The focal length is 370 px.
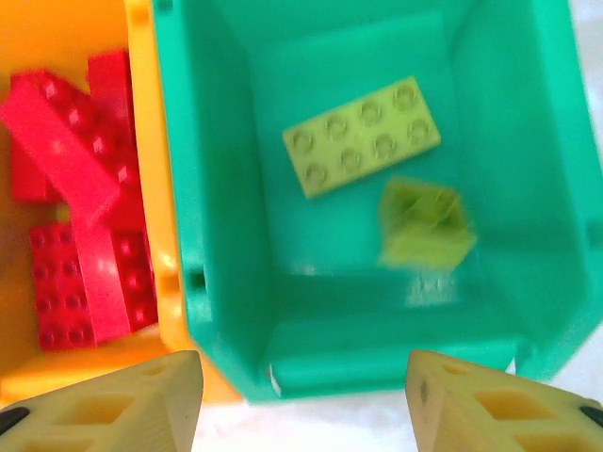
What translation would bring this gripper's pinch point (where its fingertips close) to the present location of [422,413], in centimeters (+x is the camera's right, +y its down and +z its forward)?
(2.7, 0.6, -1.0)

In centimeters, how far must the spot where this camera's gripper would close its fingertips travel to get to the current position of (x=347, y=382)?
6.0

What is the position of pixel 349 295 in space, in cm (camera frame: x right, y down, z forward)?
(2.3, 3.2, 18.0)

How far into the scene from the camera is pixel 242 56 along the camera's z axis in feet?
0.588

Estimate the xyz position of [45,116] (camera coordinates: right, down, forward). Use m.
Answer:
(-0.097, -0.043, 0.138)

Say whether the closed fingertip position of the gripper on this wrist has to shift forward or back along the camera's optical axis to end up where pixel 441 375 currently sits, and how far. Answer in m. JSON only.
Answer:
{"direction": "back", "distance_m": 0.018}

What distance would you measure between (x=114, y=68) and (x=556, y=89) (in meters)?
0.175

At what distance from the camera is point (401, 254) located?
0.521 ft

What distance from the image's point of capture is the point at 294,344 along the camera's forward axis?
153mm

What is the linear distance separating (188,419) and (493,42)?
0.487ft

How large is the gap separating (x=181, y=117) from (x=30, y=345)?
0.484 ft

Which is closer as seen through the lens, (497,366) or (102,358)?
(497,366)

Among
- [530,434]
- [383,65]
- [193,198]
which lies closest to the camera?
[530,434]

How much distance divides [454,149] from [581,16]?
8.5 cm

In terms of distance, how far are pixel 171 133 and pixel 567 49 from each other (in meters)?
0.115

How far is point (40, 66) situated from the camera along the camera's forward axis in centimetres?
17.6

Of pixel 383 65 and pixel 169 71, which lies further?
pixel 383 65

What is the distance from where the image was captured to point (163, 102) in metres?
0.118

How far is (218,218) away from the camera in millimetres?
121

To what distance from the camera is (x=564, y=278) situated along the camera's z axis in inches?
4.14

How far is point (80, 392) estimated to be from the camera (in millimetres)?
69

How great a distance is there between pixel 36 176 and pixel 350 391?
0.572 feet

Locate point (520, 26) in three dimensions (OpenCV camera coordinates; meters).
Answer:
(0.065, -0.060, 0.108)

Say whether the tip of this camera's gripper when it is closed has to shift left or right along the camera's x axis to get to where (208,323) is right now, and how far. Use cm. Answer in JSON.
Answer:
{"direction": "left", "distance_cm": 2.8}

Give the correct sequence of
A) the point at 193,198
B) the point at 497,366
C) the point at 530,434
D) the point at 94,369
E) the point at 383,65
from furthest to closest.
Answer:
the point at 383,65 > the point at 94,369 > the point at 497,366 > the point at 193,198 > the point at 530,434

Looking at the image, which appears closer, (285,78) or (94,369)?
(94,369)

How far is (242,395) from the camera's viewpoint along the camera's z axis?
5.75 inches
